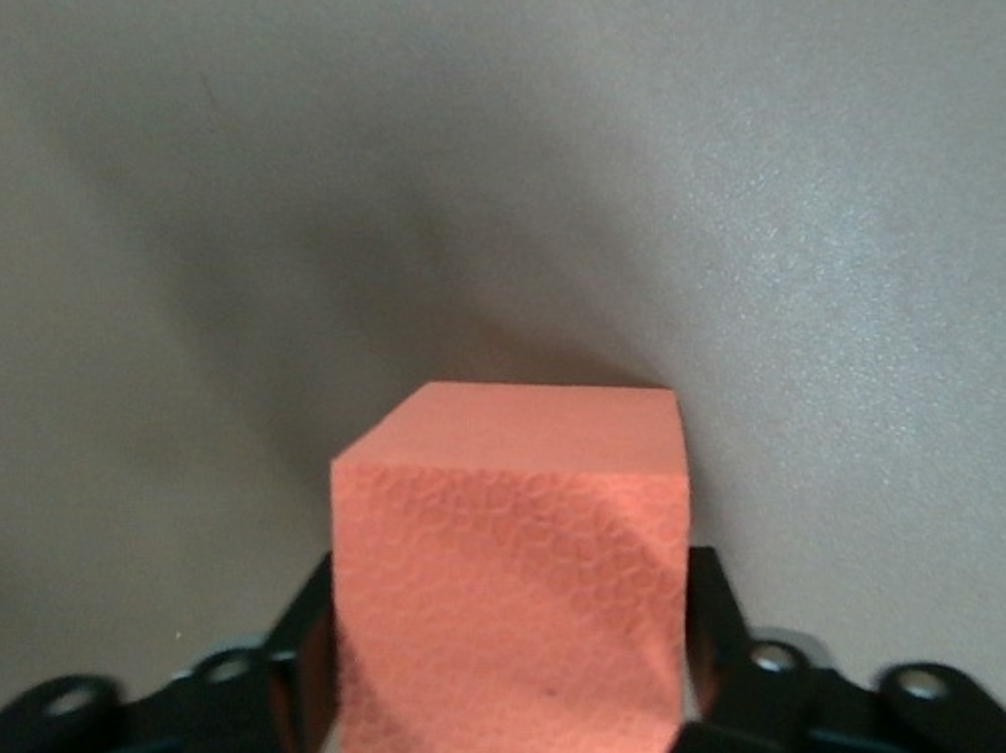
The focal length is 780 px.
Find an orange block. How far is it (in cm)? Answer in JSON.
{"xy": [514, 519], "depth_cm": 12.2}
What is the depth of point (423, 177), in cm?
17.9
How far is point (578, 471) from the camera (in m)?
0.122
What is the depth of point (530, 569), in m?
0.123
